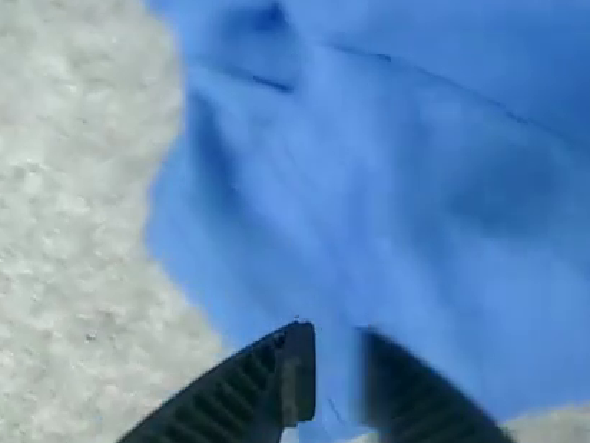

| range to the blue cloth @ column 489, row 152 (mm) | 157 |
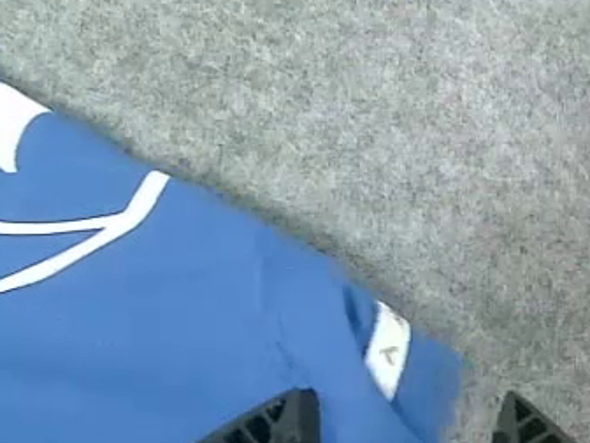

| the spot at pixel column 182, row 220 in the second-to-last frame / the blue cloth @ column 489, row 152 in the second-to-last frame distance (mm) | 82 |
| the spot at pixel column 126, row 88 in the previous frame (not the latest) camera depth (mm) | 162 |
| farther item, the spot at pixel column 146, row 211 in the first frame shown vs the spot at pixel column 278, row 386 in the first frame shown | spot at pixel column 146, row 211 in the first frame shown |
